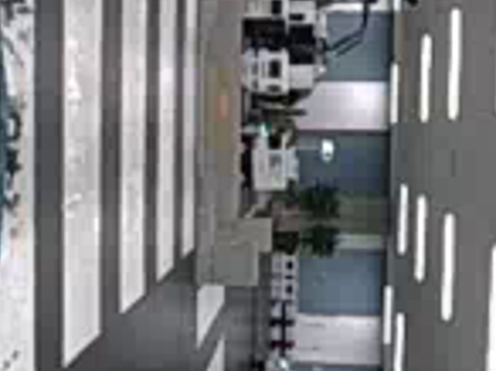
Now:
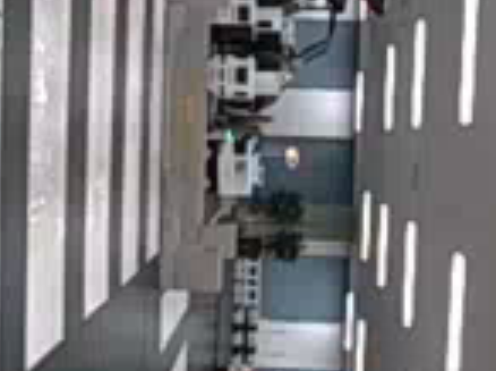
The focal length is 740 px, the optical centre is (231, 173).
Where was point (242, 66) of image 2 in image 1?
[276, 59]
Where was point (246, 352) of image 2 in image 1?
[284, 346]
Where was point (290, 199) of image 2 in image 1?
[325, 192]
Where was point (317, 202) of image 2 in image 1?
[353, 195]
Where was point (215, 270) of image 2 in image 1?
[251, 264]
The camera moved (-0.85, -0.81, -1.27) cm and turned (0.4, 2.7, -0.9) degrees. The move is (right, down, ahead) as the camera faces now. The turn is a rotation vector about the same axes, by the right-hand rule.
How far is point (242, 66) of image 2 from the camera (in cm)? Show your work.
Match in image 1: (276, 59)
Lens distortion: small
Without the rotation = (276, 59) rotated by (-0.4, -2.7, 0.9) degrees = (243, 65)
Shift in x = 243 - 242 = 1 px, too small to triangulate
Depth by eye ≈ 928.4 cm
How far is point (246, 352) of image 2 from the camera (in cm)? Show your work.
Match in image 1: (284, 346)
Lens distortion: small
Without the rotation = (284, 346) rotated by (-0.4, -2.7, 0.9) degrees = (246, 352)
Shift in x = 246 - 246 = 0 px, too small to triangulate
Depth by eye ≈ 1443.9 cm
